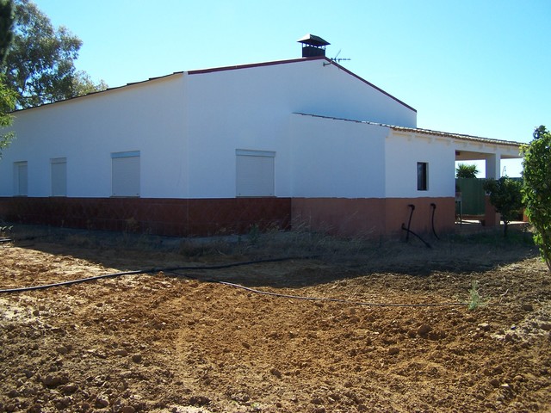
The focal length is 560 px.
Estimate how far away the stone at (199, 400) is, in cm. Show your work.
Edges: (189, 401), (210, 401)
True size: about 17.5 cm
Size in the image = 210 - 189 = 21 px
Depth = focal length * true size / size in the image = 560 * 17.5 / 21 = 466.7 cm
